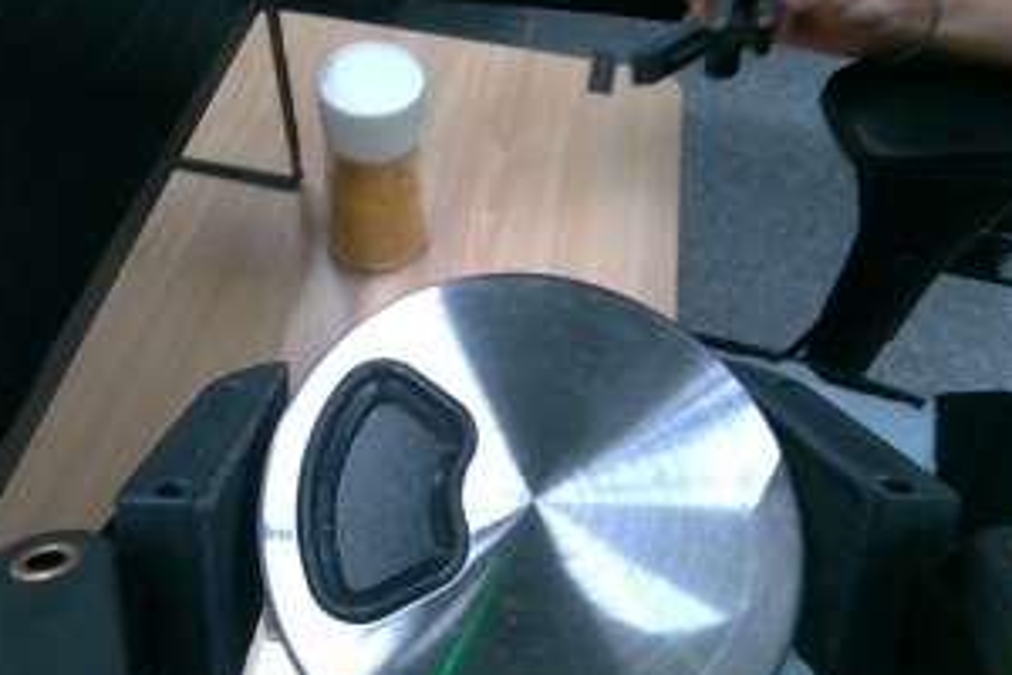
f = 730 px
If the wrist camera were rolled a half turn about its viewing axis before the shot, which side of the white cap at x=369, y=72 would the brushed-metal lid appear on, right or left?
Answer:
left
If the brushed-metal lid tows the white cap at x=369, y=72 behind it, which way is the pair heading in the image, left or right?
Answer:
right
Which of the white cap at x=369, y=72 or the brushed-metal lid would a ball rolled straight from the camera at constant speed hit first, if aimed at each in turn?
Answer:
the brushed-metal lid
Scrolling through this picture from its lower end, which of the brushed-metal lid or the white cap at x=369, y=72 do you come across first?
Answer:
the brushed-metal lid
